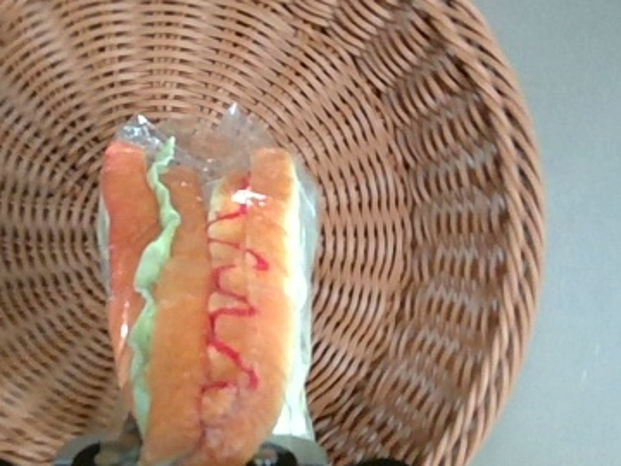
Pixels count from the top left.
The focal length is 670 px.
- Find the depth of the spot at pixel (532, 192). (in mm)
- Approx. 259 mm.
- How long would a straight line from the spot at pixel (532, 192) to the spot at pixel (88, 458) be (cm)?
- Approx. 19.5 cm.
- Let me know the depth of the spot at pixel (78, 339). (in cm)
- Approx. 28.1 cm.
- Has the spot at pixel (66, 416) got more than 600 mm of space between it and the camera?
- Nope.
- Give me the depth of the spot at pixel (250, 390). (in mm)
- Approx. 127 mm.
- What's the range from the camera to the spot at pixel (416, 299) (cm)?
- Approx. 29.8 cm.
